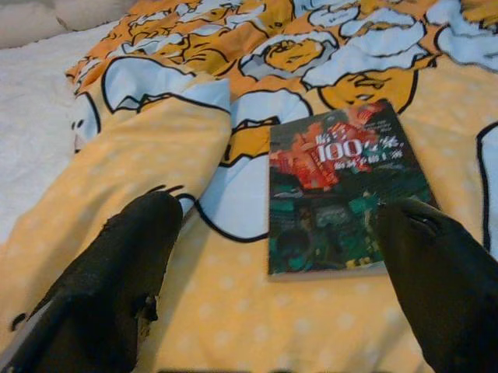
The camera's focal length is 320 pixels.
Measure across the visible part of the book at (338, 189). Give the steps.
Actual size ≈ 14.0 cm
Endpoints: (269, 194), (427, 183)
Size in the image = √((427 - 269)² + (194 - 183)²) = 158 px
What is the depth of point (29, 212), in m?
0.294
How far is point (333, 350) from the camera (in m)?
0.215
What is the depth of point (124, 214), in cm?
8.3
